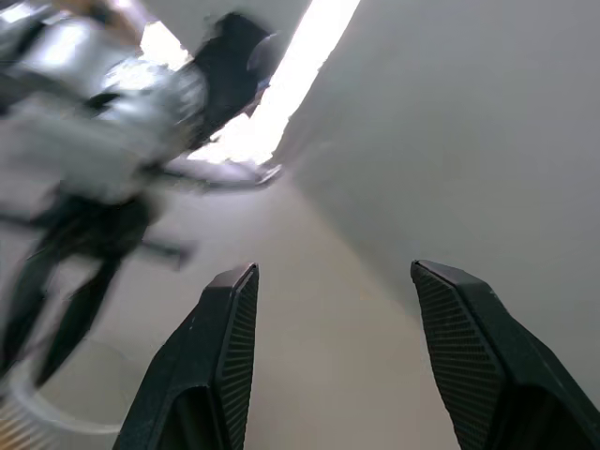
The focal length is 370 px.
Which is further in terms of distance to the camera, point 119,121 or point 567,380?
point 119,121

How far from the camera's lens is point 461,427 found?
73 mm

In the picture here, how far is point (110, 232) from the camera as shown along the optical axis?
0.212 metres

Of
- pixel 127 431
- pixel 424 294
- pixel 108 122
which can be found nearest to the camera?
pixel 127 431

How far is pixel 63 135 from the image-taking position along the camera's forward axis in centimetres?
16.7

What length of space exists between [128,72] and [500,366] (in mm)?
249

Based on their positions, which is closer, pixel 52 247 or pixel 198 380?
pixel 198 380

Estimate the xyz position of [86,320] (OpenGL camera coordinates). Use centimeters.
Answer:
(-12.4, -5.5, -21.6)

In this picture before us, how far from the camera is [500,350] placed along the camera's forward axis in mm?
63

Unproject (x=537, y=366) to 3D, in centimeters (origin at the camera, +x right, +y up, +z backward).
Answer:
(4.0, -2.3, -6.1)

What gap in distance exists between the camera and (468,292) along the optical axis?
0.076 m

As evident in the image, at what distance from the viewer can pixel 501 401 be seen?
0.202 feet

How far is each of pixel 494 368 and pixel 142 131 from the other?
201mm

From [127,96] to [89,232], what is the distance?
83mm

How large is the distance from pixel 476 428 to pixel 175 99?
234 mm

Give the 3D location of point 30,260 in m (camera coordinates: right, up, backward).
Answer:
(-0.143, -0.018, -0.196)

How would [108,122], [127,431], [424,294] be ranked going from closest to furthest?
[127,431] → [424,294] → [108,122]

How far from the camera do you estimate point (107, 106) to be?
20.5 cm

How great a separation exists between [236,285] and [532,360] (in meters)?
0.057

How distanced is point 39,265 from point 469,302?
0.697 ft

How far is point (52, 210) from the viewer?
0.663ft

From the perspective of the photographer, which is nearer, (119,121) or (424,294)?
(424,294)

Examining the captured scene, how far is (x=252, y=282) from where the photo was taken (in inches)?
3.58
